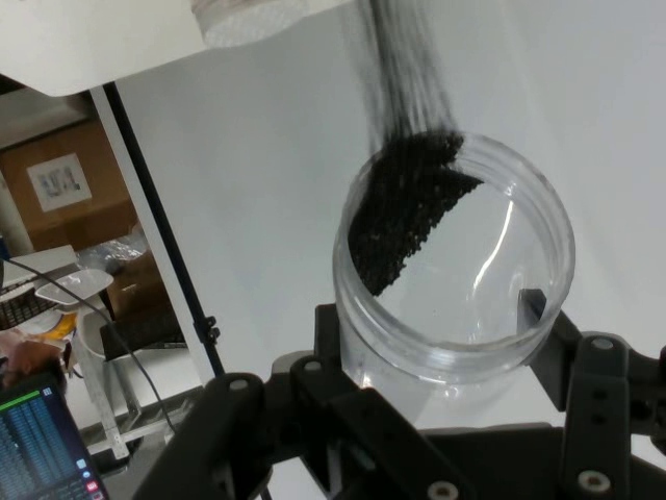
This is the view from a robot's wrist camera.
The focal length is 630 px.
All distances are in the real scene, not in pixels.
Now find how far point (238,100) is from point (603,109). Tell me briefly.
Straight-line distance, point (603,109) to point (238,100): 59.3 centimeters.
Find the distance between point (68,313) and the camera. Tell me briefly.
The camera is separated from point (68,313) by 225.5 centimeters.
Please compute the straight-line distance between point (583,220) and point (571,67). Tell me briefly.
The distance from point (583,220) to point (571,67) is 24.5 centimeters.
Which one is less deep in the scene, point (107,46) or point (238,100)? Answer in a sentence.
Between point (107,46) and point (238,100), the one closer to the camera is point (107,46).
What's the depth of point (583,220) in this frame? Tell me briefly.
Point (583,220) lies at roughly 104.2 centimeters from the camera.
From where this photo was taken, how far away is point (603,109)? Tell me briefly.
The camera is separated from point (603,109) by 99.8 centimeters.
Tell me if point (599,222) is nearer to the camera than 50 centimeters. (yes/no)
no
